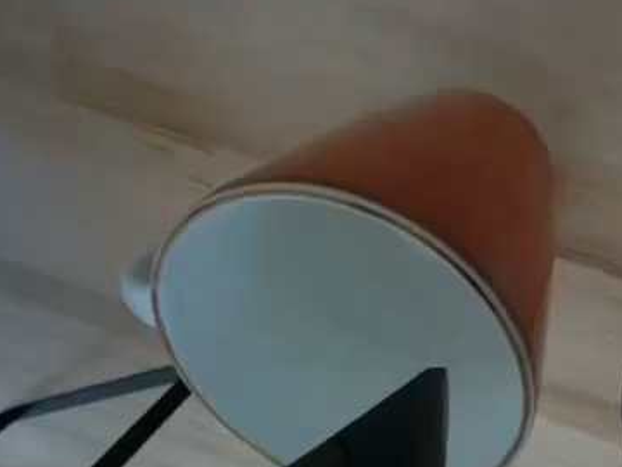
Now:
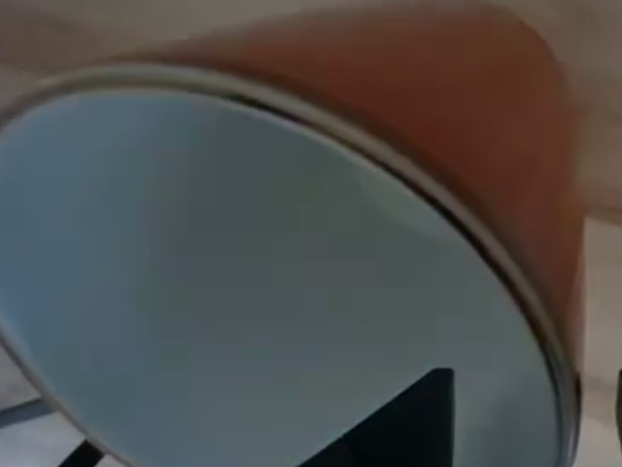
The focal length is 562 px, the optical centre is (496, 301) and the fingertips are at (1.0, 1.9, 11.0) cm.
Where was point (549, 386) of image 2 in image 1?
[520, 388]
